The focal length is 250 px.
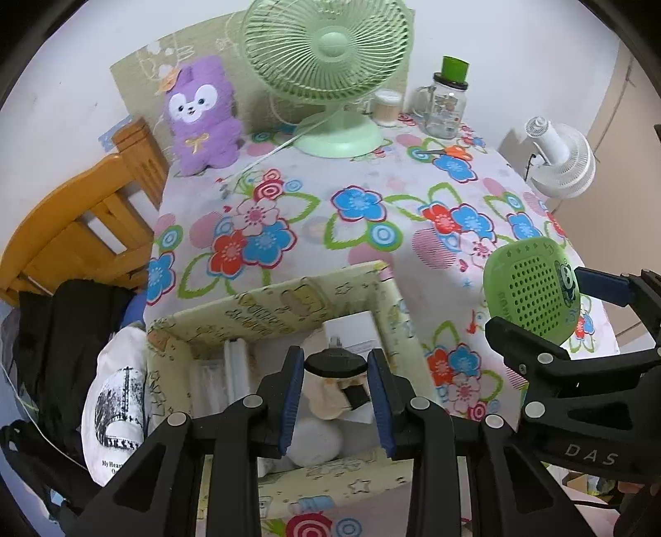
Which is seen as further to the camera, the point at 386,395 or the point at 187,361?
the point at 187,361

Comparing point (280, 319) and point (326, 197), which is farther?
point (326, 197)

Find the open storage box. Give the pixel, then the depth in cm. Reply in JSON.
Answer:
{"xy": [289, 298], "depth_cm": 18.7}

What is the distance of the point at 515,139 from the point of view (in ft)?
2.072

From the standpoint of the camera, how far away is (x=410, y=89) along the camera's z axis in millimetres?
445

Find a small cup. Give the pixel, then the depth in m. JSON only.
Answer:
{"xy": [387, 108], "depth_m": 0.418}

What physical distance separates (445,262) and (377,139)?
0.920ft

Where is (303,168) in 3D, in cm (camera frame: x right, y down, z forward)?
(-4.8, -19.9, 38.7)

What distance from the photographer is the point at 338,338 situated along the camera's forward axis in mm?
189

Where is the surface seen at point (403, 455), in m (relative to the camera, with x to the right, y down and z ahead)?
(0.021, 0.050, 0.063)

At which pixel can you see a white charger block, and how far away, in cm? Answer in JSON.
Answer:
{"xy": [351, 332], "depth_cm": 19.1}

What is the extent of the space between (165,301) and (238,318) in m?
0.178

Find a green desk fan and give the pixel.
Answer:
(330,61)

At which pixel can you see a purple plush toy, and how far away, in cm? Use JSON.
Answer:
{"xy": [203, 115], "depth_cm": 30.9}

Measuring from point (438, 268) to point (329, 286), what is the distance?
0.172 meters

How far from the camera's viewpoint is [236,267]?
0.993 feet

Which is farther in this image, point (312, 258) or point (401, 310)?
point (312, 258)

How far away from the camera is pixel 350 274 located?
18.9cm

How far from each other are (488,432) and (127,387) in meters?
0.550

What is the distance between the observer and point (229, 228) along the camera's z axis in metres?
0.333

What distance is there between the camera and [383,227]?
325 mm

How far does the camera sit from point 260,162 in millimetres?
401

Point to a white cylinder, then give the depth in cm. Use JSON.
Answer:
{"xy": [315, 440], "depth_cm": 18.7}
